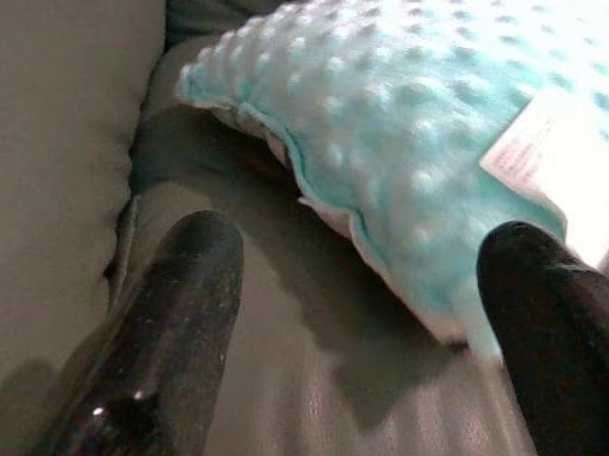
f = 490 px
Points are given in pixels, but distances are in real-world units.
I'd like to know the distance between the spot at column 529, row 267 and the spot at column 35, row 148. About 18.1cm, straight-line.
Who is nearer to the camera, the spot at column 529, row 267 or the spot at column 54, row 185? Pretty sure it's the spot at column 529, row 267.
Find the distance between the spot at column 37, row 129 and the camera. About 19.3cm from the camera.
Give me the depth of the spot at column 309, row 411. I'd say 17.6cm.
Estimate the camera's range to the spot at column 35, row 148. Estimated at 18.7cm.
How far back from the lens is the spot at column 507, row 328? Around 8.8cm.
